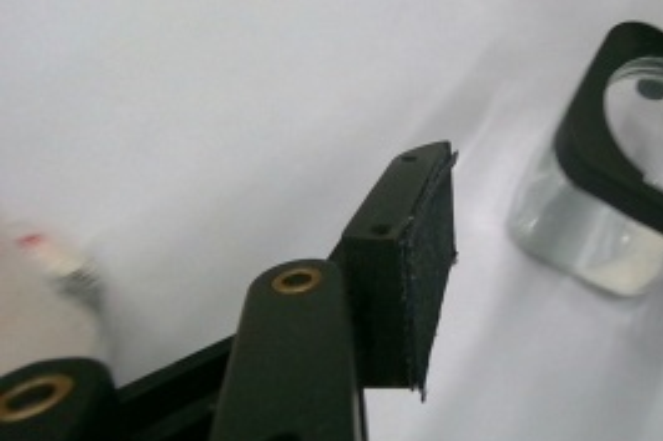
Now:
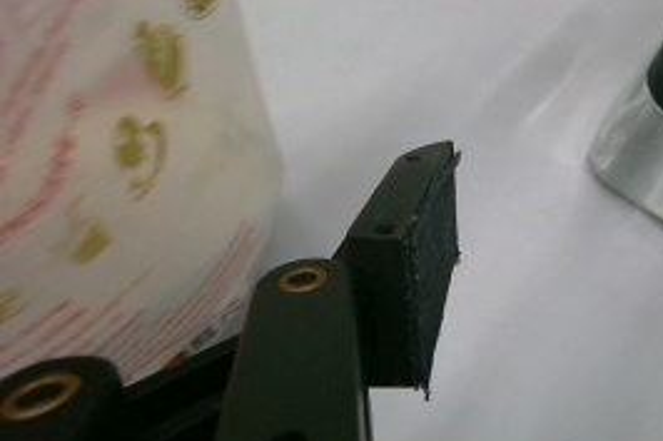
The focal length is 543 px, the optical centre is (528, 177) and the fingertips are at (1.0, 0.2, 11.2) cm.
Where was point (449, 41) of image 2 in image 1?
[346, 98]
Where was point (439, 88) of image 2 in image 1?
[337, 156]
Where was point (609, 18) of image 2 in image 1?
[528, 52]
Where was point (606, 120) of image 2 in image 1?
[525, 179]
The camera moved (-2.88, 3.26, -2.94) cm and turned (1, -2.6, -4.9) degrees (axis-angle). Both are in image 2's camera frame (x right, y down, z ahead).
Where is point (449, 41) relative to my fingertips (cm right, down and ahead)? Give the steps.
In image 1: (346, 98)
Lens distortion: small
Without the rotation = (346, 98) rotated by (-1, 2.6, 4.9) degrees = (380, 95)
Shift in x = 380 − 449 = -69 px
Pixels from centre = 380 − 528 = -148 px
Depth = (focal length × move right − pixels from centre × move ahead) / shift = (543 × (-2.88) − (-148) × (-2.94)) / (-69) = (-1563.84 − 435.12) / (-69) = -1998.96 / (-69) = 29.0 cm
Right of the camera = (x − centre x) × depth / focal length = (449 − 528) × 29.0 / 543 = -4.2 cm
Down from the camera = (y − centre y) × depth / focal length = (41 − 177) × 29.0 / 543 = -7.3 cm
Offset = (right, down, depth) − fingertips = (-4.2, -7.3, 29.0) − (1.0, 0.2, 11.2) = (-5.2, -7.5, 17.8) cm
Would closing now pinch that exact spot? no
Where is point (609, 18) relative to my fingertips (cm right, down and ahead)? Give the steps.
In image 1: (528, 52)
Lens distortion: small
Without the rotation = (528, 52) rotated by (-1, 2.6, 4.9) degrees = (563, 63)
Shift in x = 563 − 609 = -46 px
Pixels from centre = 563 − 528 = 35 px
Depth = (focal length × move right − pixels from centre × move ahead) / shift = (543 × (-2.88) − 35 × (-2.94)) / (-46) = (-1563.84 − (-102.9)) / (-46) = -1460.94 / (-46) = 31.8 cm
Right of the camera = (x − centre x) × depth / focal length = (609 − 528) × 31.8 / 543 = 4.7 cm
Down from the camera = (y − centre y) × depth / focal length = (18 − 177) × 31.8 / 543 = -9.3 cm
Offset = (right, down, depth) − fingertips = (4.7, -9.3, 31.8) − (1.0, 0.2, 11.2) = (3.7, -9.5, 20.6) cm
Would closing now pinch that exact spot? no
